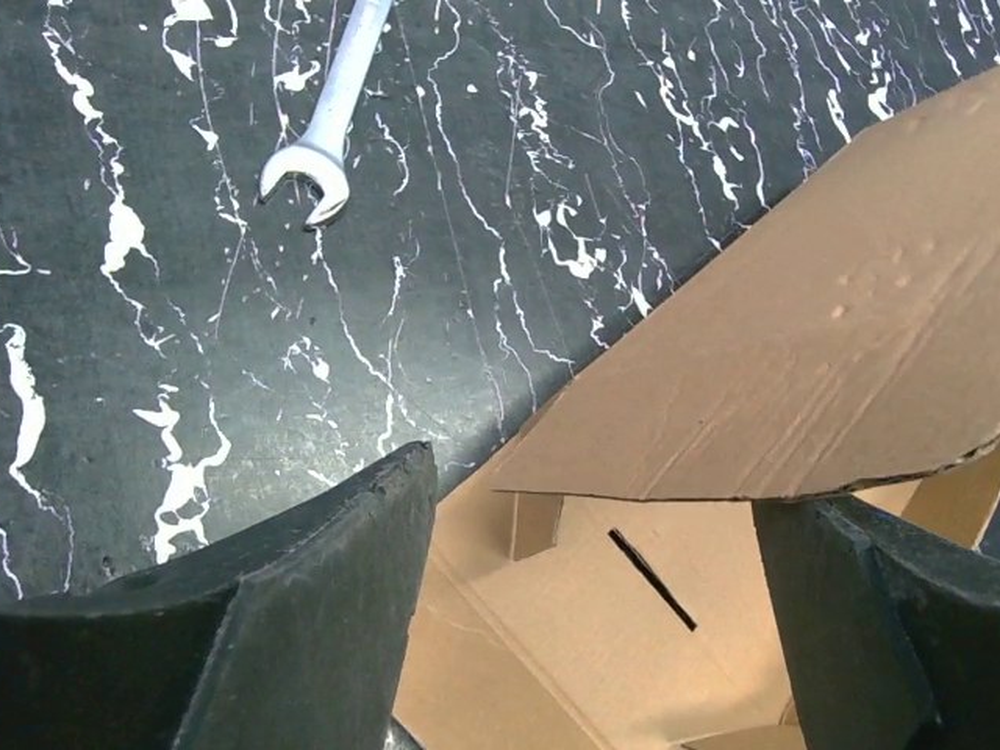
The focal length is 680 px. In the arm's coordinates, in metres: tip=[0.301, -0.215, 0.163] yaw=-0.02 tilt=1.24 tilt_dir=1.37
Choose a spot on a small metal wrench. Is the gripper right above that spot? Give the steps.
Small metal wrench: at (313, 157)
Spot straight below the gripper: (422, 525)
Error right in the image ~ -0.062 m
Error up in the image ~ 0.147 m
Image right, in the arm's axes = (cos(yaw), sin(yaw)) = (cos(-0.02), sin(-0.02)) = (1.000, -0.020)
Image up, in the arm's axes = (-sin(yaw), cos(yaw)) = (0.020, 1.000)
Move = error right * image right + error up * image up = -0.062 * (1.000, -0.020) + 0.147 * (0.020, 1.000) = (-0.059, 0.148) m
New position = tip + move = (0.301, -0.215) + (-0.059, 0.148) = (0.242, -0.067) m
Distance to move = sqrt((-0.059)**2 + 0.148**2) = 0.159 m
Lined up (within 0.02 m)? 0.159 >= 0.02, so no
